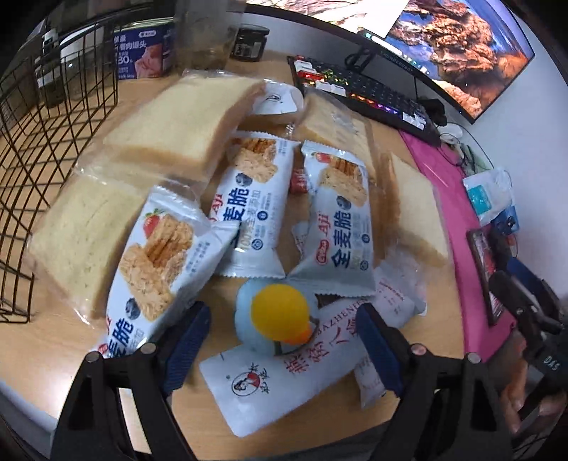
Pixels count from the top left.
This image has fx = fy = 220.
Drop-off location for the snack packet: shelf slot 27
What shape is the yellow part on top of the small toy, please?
Rounded, like a dome
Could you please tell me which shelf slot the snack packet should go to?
The snack packet should go to shelf slot 27.
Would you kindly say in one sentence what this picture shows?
The picture shows a gripper over a desk covered with packaged snacks and a small toy, with a computer keyboard and monitor in the background.
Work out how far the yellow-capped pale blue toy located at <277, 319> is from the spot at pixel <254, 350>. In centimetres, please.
2.6cm
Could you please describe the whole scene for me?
Several wrapped snacks, including white packets with pictures of biscuits and clear-wrapped slices that look like bread, are spread over a light wooden desk around a small blue and yellow toy. A black wire basket stands on the left, while a keyboard and a lit monitor are at the back. Dark gripper fingers reach in from the bottom of the view.
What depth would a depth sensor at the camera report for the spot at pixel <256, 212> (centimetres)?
12.5cm
